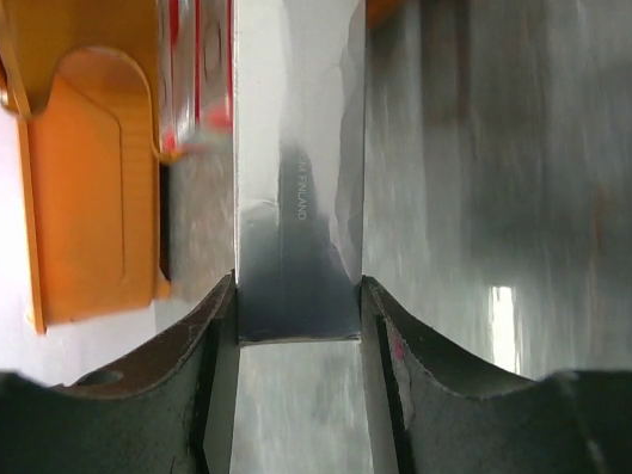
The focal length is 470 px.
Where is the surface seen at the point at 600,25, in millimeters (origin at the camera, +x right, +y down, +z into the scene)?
(74, -55, 119)

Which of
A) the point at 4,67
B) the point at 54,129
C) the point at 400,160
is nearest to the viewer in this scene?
the point at 400,160

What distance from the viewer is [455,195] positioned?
0.17 m

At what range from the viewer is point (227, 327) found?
0.355ft

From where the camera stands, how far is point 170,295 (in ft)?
2.15

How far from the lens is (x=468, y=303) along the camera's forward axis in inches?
6.58

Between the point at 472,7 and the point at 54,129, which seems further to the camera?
the point at 54,129

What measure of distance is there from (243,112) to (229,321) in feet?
0.18

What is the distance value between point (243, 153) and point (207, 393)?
6.4cm

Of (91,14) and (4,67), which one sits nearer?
(4,67)

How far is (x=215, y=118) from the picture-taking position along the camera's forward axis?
20.9cm

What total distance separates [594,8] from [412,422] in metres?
0.12

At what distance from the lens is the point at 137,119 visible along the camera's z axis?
0.56m

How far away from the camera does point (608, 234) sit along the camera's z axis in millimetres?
122

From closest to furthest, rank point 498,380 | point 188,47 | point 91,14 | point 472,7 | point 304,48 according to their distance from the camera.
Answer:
point 498,380, point 304,48, point 472,7, point 188,47, point 91,14

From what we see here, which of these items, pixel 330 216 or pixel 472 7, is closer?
pixel 330 216

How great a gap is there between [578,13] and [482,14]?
0.114 feet

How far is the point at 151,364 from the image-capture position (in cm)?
8.0

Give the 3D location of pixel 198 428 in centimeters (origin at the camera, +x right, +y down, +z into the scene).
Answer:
(-1.9, 3.2, 7.8)

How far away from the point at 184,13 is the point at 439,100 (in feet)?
0.48

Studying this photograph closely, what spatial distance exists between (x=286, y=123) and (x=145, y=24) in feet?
1.41

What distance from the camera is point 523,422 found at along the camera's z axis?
4.2 centimetres

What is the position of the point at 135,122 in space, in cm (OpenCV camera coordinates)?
(-21.8, -13.9, 55.6)
